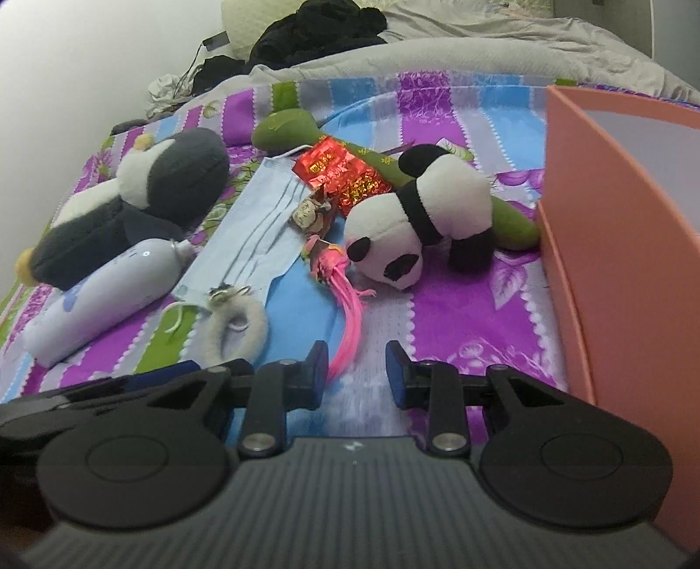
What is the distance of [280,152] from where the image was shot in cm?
42.7

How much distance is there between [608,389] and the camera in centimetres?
9.3

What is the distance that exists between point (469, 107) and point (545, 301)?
33.5 centimetres

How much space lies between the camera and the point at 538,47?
1.319 feet

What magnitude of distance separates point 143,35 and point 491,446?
216.4cm

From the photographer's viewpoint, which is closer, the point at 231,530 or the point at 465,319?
the point at 231,530

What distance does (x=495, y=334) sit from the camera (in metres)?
0.18

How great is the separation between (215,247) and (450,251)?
201 mm

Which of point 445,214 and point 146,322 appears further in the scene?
point 146,322

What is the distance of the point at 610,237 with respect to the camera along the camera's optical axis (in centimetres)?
9.8

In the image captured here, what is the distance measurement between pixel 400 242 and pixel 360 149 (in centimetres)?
17.5

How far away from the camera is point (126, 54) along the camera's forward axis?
109.9cm

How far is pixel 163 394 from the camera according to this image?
71 millimetres

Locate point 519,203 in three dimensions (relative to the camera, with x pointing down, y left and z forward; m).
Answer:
(-0.057, -0.138, 0.246)

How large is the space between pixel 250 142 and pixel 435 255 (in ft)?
1.37

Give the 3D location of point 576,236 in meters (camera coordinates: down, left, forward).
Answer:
(-0.018, -0.112, 0.137)

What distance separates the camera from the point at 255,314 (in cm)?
20.7

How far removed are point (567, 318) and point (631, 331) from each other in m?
0.07

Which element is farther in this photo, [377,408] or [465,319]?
[465,319]

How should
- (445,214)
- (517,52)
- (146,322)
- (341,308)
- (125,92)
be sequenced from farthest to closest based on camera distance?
(125,92) → (517,52) → (146,322) → (341,308) → (445,214)

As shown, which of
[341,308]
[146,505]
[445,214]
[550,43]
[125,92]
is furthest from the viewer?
[125,92]

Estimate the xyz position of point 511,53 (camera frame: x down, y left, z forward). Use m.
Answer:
(-0.358, -0.256, 0.402)

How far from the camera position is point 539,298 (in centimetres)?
18.2
